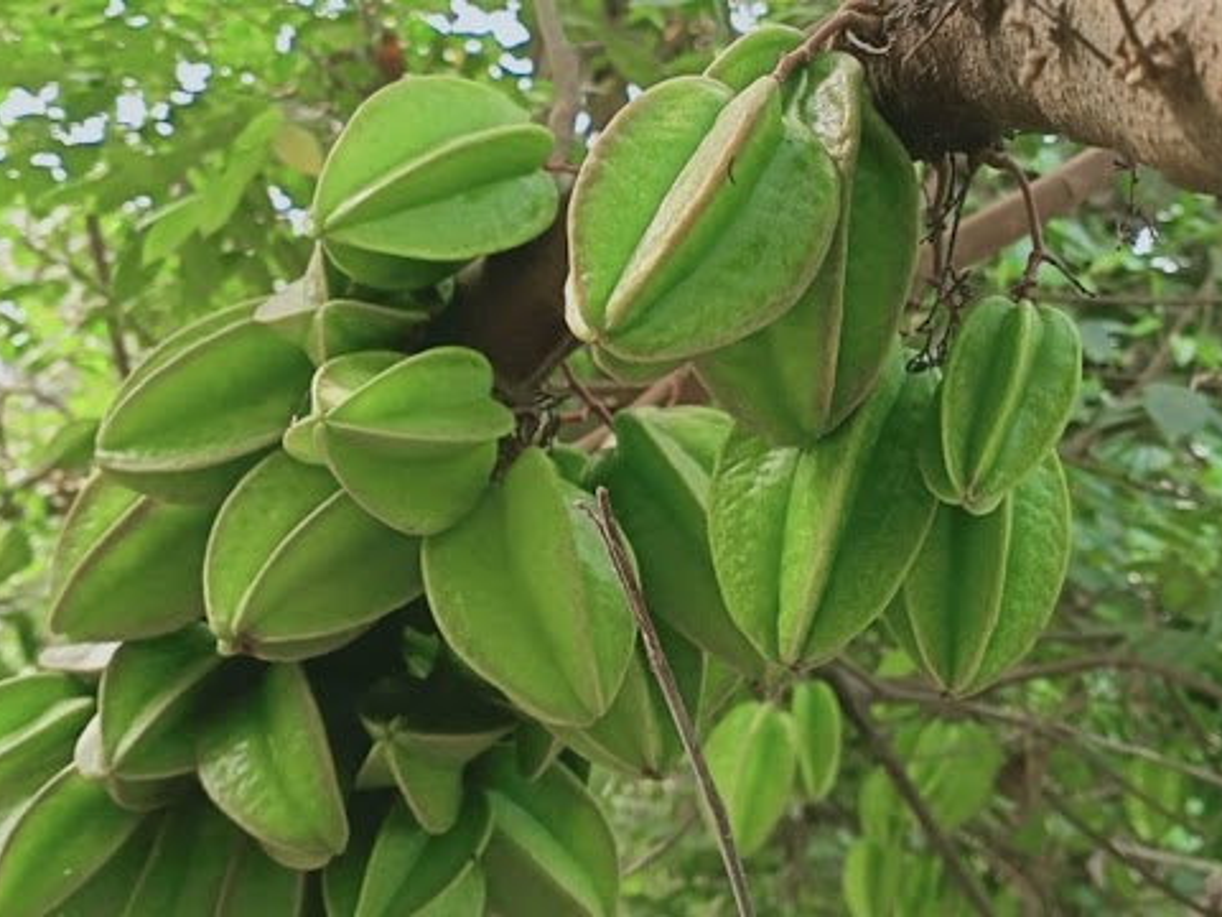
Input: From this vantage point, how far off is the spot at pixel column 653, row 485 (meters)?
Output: Estimated at 0.952 meters.
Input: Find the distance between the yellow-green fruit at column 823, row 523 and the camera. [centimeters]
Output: Roughly 87.0 centimeters.
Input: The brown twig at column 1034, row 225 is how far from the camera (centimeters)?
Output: It's roughly 88.1 centimeters from the lens.
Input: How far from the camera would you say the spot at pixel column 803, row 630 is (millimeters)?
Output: It's roughly 876 millimeters from the lens.
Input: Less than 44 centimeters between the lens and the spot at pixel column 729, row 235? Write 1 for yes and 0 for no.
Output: 0
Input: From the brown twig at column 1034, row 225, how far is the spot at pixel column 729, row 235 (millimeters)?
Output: About 115 millimeters.
